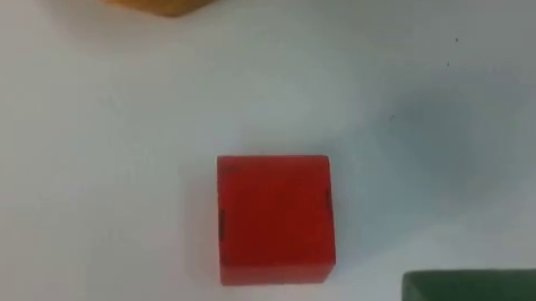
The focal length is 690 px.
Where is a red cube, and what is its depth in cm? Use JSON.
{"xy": [275, 198], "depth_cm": 29.4}
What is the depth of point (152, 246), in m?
0.333
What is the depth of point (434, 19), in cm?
38.6
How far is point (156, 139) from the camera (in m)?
0.351
